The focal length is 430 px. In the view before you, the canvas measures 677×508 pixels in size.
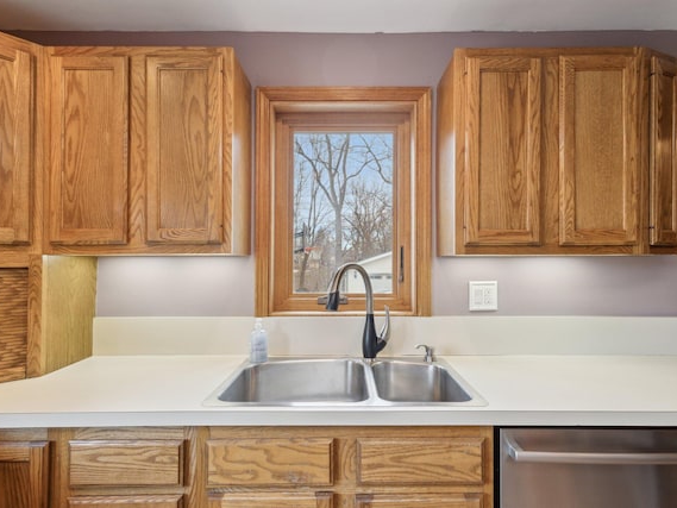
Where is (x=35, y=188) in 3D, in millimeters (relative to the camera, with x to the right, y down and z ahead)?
(-1029, -222, 1418)

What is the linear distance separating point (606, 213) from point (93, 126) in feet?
5.96

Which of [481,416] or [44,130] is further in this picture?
[44,130]

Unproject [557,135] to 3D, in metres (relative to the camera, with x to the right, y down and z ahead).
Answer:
(0.77, -0.42, 1.52)

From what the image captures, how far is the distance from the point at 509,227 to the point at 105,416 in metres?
1.39

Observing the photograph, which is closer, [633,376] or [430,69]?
[633,376]

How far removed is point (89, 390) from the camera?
130 centimetres

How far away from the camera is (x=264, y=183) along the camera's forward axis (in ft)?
5.90

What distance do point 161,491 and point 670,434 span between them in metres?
1.38

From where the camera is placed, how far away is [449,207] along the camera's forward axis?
1.62m

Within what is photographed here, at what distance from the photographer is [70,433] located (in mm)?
1130

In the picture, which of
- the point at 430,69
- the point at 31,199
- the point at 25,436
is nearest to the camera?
the point at 25,436

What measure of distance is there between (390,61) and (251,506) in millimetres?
1713

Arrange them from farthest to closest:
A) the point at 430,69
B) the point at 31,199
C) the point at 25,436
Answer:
the point at 430,69 > the point at 31,199 > the point at 25,436

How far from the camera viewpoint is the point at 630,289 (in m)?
1.84

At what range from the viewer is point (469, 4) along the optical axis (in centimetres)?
163

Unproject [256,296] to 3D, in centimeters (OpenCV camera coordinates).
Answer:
(-35, 18, 180)

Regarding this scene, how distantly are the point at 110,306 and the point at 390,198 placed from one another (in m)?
1.31

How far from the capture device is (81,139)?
1.46m

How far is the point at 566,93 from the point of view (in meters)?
1.52

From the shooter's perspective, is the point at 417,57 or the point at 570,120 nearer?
the point at 570,120

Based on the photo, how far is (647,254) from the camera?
1.54 metres

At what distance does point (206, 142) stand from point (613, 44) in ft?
5.68
